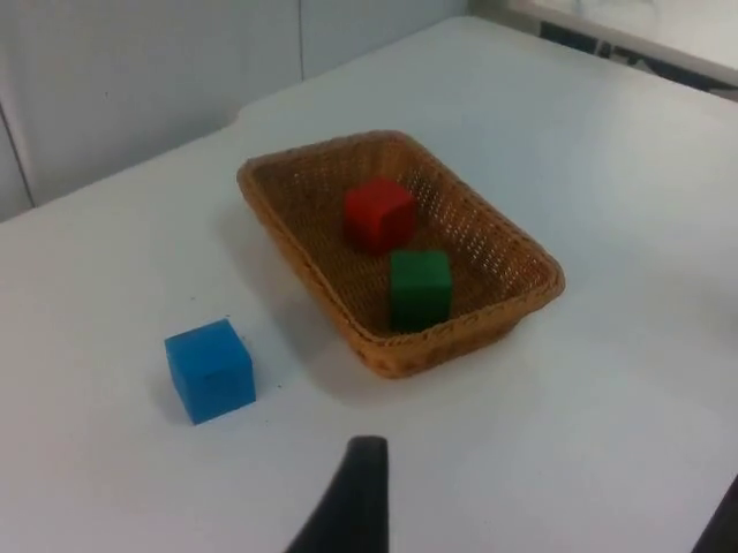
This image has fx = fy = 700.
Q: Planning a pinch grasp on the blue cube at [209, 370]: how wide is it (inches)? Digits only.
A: 2.4
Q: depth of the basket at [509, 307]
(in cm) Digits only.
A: 54.6
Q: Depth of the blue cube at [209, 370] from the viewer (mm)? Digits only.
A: 505
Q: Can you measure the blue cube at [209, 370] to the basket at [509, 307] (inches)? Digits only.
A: 9.0
